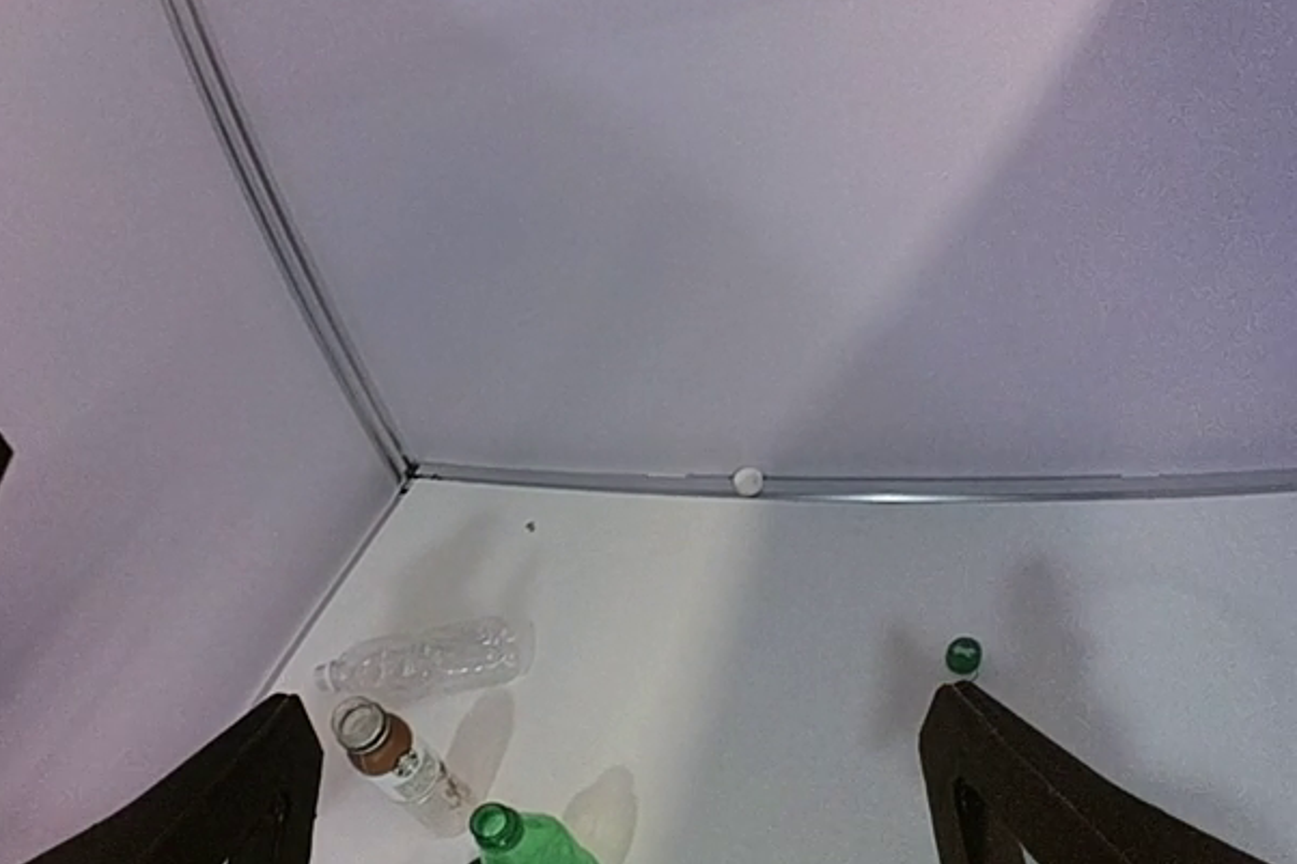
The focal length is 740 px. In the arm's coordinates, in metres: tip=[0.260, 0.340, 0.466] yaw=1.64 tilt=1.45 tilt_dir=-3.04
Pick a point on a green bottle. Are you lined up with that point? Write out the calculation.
Green bottle: at (524, 847)
Going straight down, the gripper lands: below the picture
Offset right in the picture: about -0.155 m
Offset up in the picture: about 0.115 m
Picture right, in the arm's axes = (cos(yaw), sin(yaw)) = (cos(1.64), sin(1.64)) = (-0.069, 0.998)
Picture up, in the arm's axes = (-sin(yaw), cos(yaw)) = (-0.998, -0.069)
Move = offset right * picture right + offset up * picture up = -0.155 * (-0.069, 0.998) + 0.115 * (-0.998, -0.069) = (-0.104, -0.163) m
New position = tip + move = (0.260, 0.340) + (-0.104, -0.163) = (0.156, 0.177) m
Distance to move = sqrt((-0.104)^2 + (-0.163)^2) = 0.193 m
Lined up (within 0.02 m)? 0.193 >= 0.02, so no
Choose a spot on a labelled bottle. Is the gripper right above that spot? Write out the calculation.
Labelled bottle: at (380, 744)
Going straight down, the gripper lands: below the picture
Offset right in the picture: about -0.260 m
Offset up in the picture: about 0.190 m
Picture right, in the arm's axes = (cos(yaw), sin(yaw)) = (cos(1.64), sin(1.64)) = (-0.069, 0.998)
Picture up, in the arm's axes = (-sin(yaw), cos(yaw)) = (-0.998, -0.069)
Move = offset right * picture right + offset up * picture up = -0.260 * (-0.069, 0.998) + 0.190 * (-0.998, -0.069) = (-0.172, -0.273) m
New position = tip + move = (0.260, 0.340) + (-0.172, -0.273) = (0.088, 0.067) m
Distance to move = sqrt((-0.172)^2 + (-0.273)^2) = 0.323 m
Lined up (within 0.02 m)? 0.323 >= 0.02, so no
